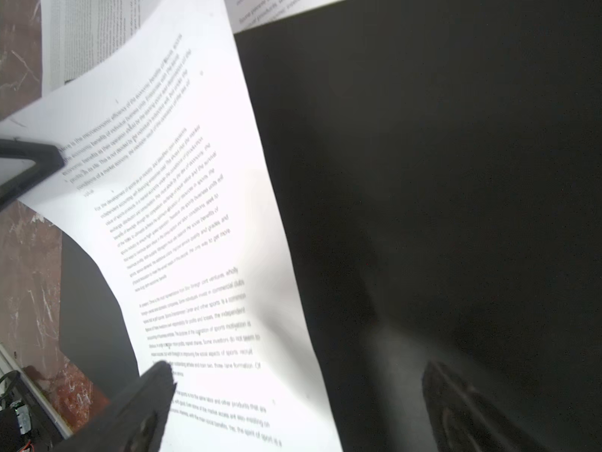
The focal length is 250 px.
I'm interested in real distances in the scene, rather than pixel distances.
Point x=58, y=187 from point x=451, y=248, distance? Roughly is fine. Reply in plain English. The 3D distance between point x=58, y=187 and point x=451, y=248 comes to 0.26m.
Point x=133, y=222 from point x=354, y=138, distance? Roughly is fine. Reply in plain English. The 3D distance between point x=133, y=222 and point x=354, y=138 comes to 0.17m.
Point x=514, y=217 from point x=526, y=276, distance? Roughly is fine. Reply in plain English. The 3D distance between point x=514, y=217 and point x=526, y=276 comes to 0.02m.
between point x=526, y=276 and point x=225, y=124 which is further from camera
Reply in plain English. Of point x=526, y=276 and point x=225, y=124, the one sitting further away is point x=225, y=124.
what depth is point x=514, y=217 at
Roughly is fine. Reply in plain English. Relative to the camera, point x=514, y=217 sits at a depth of 0.10m.
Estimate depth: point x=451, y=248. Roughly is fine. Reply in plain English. The distance between the lens and point x=451, y=248 is 0.11m.
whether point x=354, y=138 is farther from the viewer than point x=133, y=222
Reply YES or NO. NO
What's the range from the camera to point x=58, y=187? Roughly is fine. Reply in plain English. Seen from the camera, point x=58, y=187 lies at a depth of 0.19m.
